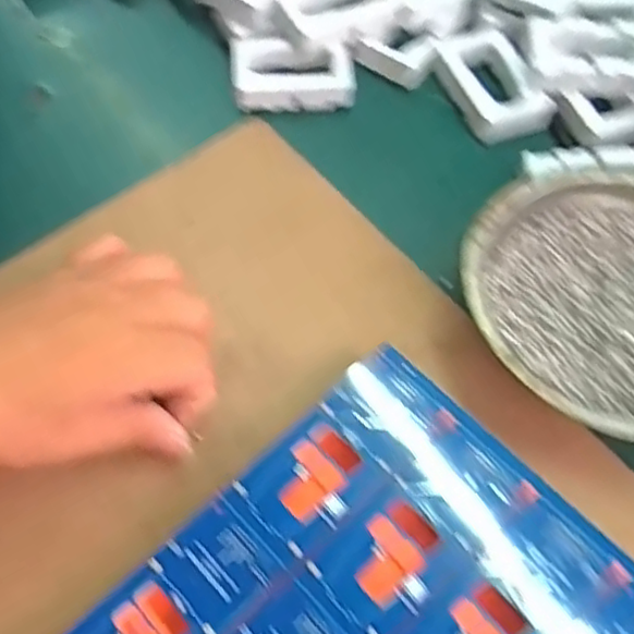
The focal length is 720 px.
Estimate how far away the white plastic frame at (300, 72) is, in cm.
40.3
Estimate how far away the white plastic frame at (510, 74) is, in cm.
39.7
